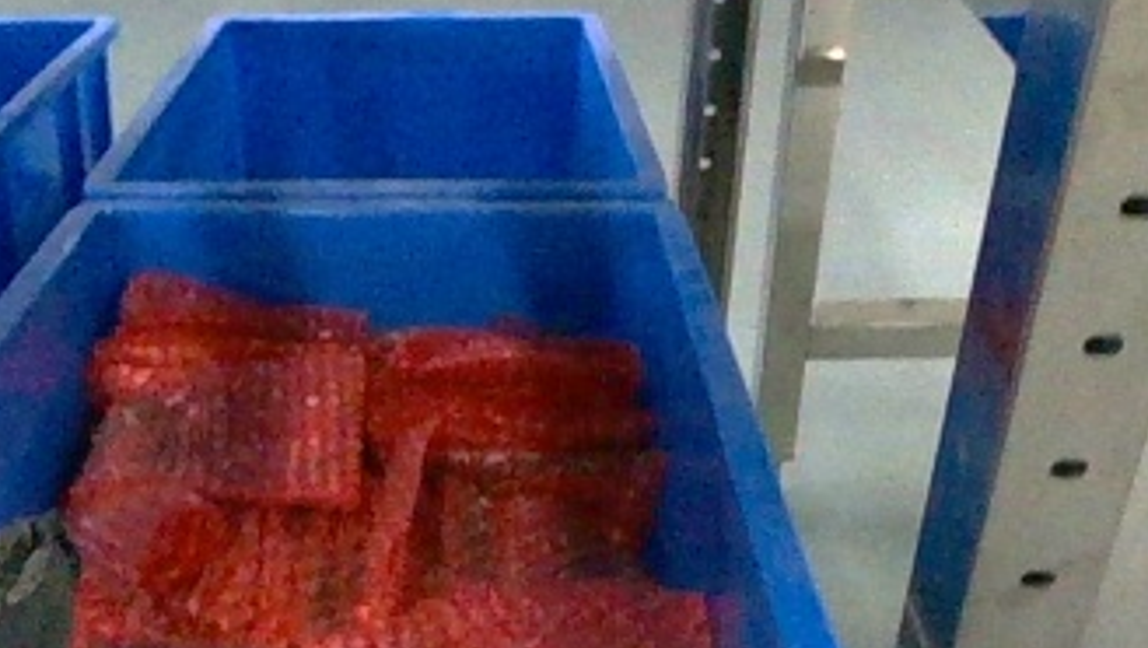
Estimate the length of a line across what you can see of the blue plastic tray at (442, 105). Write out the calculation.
Actual size ≈ 34.4 cm
Endpoints: (148, 105), (635, 105)
Size in pixels = 635 − 148 = 487 px
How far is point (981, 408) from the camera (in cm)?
47.3
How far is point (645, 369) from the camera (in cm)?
74.1
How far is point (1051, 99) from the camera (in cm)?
40.5
